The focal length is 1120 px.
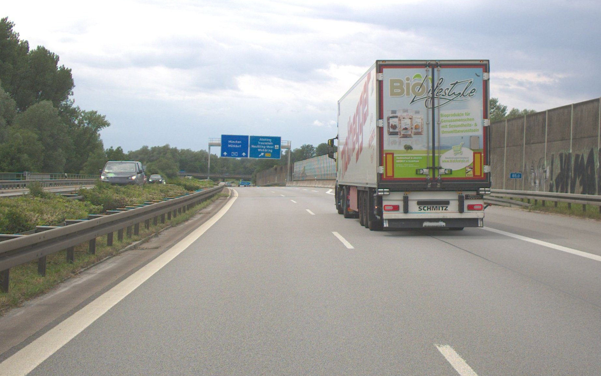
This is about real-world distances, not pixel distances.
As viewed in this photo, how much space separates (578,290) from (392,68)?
11.1m

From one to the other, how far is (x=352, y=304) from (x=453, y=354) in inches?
135

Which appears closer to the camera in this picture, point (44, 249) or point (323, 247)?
point (44, 249)

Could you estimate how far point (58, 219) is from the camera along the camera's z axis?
15.4 m

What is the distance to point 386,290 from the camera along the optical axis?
1403 centimetres

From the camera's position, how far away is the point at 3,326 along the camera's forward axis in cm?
1100

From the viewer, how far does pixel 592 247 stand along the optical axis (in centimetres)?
2166

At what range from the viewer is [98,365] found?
8775 millimetres

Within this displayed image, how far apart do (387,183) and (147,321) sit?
48.1 feet

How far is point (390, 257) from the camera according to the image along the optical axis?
1928 cm

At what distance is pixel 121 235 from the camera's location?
2079 cm

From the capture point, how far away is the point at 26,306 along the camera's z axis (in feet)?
40.9

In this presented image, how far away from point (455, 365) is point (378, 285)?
19.5 feet

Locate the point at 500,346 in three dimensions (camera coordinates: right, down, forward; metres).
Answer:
(1.71, 1.34, 9.60)

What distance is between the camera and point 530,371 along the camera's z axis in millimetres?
8424

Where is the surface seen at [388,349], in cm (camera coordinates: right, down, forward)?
(74, 135, 946)

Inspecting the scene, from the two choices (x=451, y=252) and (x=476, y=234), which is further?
(x=476, y=234)

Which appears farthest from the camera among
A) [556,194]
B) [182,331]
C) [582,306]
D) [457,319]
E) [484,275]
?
[556,194]

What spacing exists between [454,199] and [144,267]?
9.07 m

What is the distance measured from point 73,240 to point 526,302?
5.78 meters

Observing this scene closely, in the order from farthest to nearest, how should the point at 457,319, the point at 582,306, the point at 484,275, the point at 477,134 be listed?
1. the point at 477,134
2. the point at 484,275
3. the point at 582,306
4. the point at 457,319

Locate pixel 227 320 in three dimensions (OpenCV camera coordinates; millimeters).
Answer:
(-743, 1330, 11311)

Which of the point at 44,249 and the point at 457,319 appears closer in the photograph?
the point at 457,319
